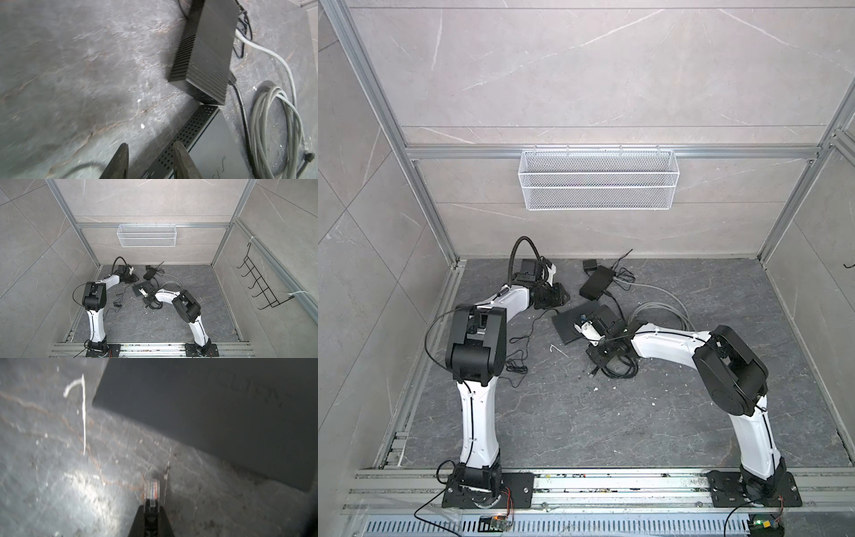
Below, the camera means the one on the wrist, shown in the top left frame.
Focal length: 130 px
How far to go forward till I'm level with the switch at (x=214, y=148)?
1.4 in

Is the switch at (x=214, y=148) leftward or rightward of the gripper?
right

